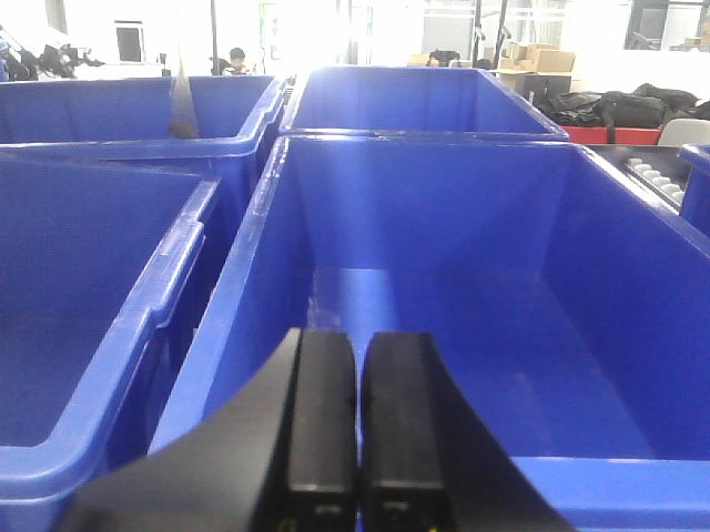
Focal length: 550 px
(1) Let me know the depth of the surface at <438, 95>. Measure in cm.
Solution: 103 centimeters
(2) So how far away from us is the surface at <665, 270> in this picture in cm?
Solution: 44 centimeters
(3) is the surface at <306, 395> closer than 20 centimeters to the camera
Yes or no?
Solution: Yes
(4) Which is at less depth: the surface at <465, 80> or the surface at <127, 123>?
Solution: The surface at <127, 123>
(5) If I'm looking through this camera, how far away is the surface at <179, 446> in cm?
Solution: 7 centimeters
